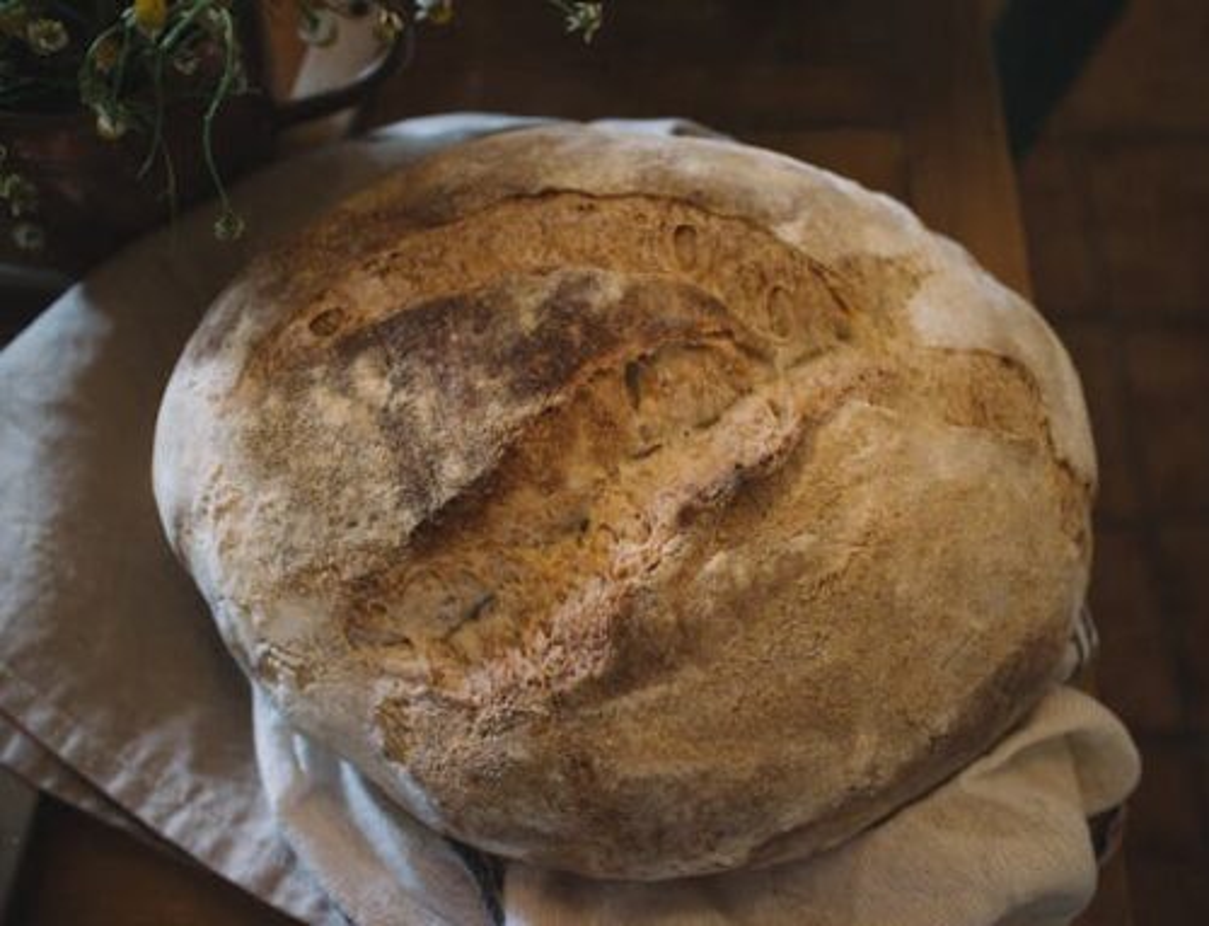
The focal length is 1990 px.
the round sourdough loaf seen at (634, 496) est. width (centimeters) ... 27.0
camera-to-round sourdough loaf seen at (634, 496) distance (centimeters) ... 57.7
